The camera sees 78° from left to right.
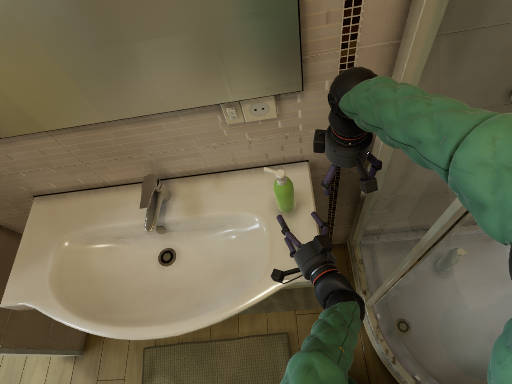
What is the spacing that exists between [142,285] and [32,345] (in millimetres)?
853

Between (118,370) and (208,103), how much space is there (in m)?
1.565

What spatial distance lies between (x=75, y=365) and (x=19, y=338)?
452 millimetres

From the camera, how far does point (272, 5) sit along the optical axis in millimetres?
547

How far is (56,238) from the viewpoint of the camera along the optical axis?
103.2 cm

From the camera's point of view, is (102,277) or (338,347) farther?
(102,277)

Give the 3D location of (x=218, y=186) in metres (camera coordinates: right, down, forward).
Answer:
(-0.120, -0.018, 1.020)

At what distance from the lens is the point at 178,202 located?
1.018 meters

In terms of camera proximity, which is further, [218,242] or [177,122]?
[218,242]

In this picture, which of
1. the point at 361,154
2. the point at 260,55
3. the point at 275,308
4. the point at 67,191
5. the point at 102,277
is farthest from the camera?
the point at 275,308

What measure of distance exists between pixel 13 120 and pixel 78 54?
298 millimetres

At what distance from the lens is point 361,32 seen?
24.52 inches

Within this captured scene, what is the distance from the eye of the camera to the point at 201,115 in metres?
0.808

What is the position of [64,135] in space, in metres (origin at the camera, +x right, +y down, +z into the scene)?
(-0.513, -0.151, 0.851)

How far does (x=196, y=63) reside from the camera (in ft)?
2.114

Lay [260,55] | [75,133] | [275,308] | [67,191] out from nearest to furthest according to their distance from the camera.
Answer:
[260,55] → [75,133] → [67,191] → [275,308]

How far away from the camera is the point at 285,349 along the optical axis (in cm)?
154.9

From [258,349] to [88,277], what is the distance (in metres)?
0.934

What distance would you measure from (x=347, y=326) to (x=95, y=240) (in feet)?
2.878

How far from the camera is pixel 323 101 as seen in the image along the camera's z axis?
784mm

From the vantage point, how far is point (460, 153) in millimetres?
273

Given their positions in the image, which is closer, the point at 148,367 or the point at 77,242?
the point at 77,242

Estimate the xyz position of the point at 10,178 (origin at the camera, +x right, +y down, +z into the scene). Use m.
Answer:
(-0.791, -0.043, 1.024)
